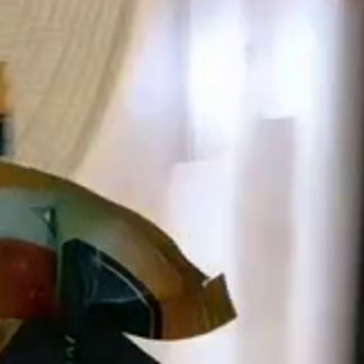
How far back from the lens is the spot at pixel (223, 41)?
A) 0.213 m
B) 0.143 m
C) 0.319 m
C

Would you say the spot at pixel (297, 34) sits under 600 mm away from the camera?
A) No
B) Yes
B

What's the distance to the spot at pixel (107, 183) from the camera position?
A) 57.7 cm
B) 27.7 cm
B

